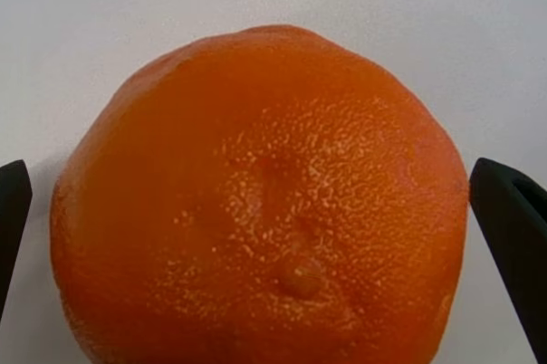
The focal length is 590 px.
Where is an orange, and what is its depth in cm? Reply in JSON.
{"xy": [259, 197], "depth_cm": 7.7}
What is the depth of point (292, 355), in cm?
7.8
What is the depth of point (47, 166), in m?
0.14
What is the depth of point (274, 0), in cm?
15.4
